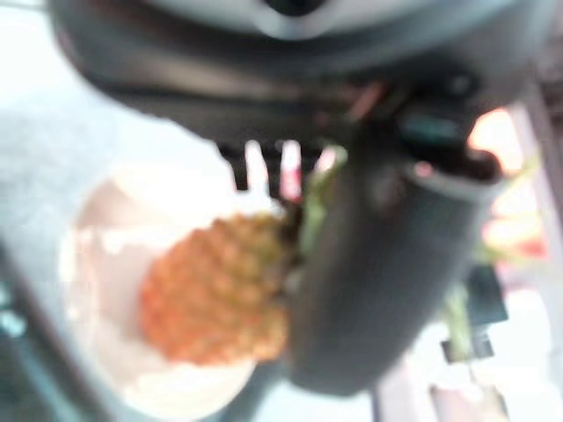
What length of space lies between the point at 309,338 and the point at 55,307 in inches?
4.59

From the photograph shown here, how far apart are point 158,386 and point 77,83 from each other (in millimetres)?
202

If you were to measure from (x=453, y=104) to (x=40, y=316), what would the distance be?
164mm

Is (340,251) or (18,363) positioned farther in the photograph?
(18,363)

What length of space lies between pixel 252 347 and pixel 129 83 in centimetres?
12.4

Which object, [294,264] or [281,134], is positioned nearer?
[281,134]

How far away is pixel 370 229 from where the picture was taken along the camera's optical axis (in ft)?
0.184

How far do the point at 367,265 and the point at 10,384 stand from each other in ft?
0.439

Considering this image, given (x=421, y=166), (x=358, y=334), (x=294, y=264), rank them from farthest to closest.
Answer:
(x=294, y=264), (x=358, y=334), (x=421, y=166)

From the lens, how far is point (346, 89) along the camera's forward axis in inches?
2.03

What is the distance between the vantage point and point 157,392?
0.147 metres

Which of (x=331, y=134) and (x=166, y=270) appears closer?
(x=331, y=134)

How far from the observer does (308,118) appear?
2.42 inches

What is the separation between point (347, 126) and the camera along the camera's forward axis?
0.062 meters

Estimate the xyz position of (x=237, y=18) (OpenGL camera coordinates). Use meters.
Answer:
(-0.009, 0.030, -0.040)

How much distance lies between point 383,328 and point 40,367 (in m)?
0.133

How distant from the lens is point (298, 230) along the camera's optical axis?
0.430ft

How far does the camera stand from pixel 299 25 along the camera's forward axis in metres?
0.042

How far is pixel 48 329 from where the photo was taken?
0.371ft

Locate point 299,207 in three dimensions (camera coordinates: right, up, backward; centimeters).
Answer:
(0.2, 0.7, -13.0)

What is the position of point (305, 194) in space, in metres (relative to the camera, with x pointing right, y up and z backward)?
(0.005, 0.012, -0.123)

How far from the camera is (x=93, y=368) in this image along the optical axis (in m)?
0.125

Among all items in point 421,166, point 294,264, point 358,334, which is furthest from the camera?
point 294,264
